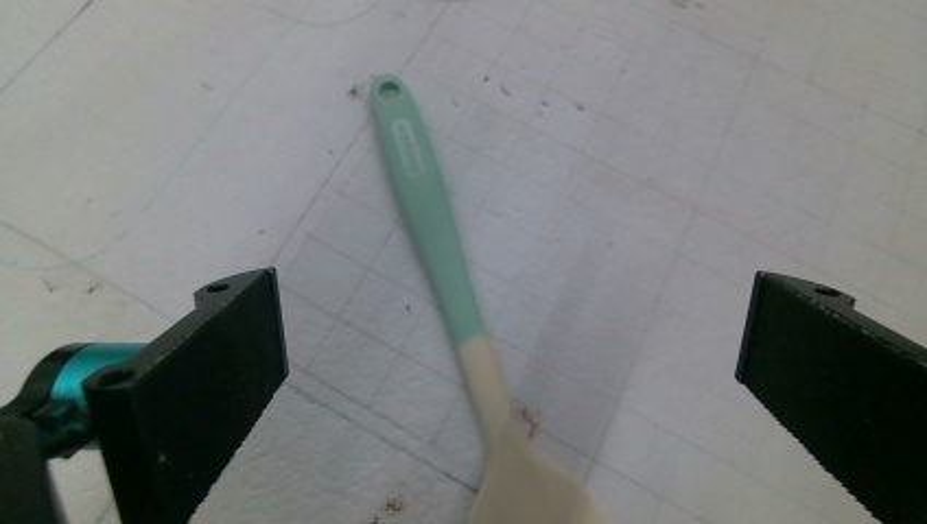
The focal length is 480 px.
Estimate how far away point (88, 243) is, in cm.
16.2
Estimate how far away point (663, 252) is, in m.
0.173
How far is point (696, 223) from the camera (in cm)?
17.7
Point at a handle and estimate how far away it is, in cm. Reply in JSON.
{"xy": [416, 180], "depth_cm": 17.4}
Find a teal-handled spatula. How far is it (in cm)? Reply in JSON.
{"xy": [530, 494], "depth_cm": 14.7}
